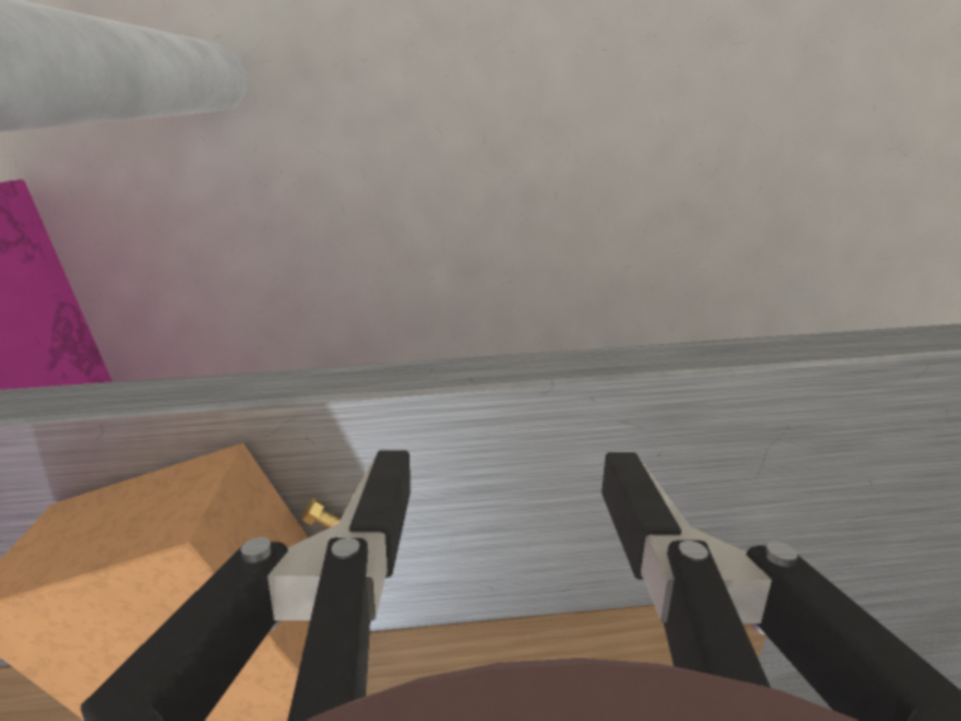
### Estimate the sideways and vertical offset of the bolt from the gripper's line of sight. I need it in centimeters.
Translate 7.7cm left and 7.2cm down.

### Across and up/down, how far is the point at (86, 502) from where the TCP is pointing (centimeters)?
16.9cm left and 5.8cm down, then it's aligned.

### Camera frame question: should the TCP go up or down to point at the box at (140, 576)?
Camera frame says down.

### which direction should the robot hand go, and how much, to face the point at (123, 509) straight on
I need it in centimeters.
You'd go 14.3cm left and 5.3cm down.

### Tell me the sideways distance I'd have to cover to line up with the box. I need it in centimeters.
11.9cm left, roughly.

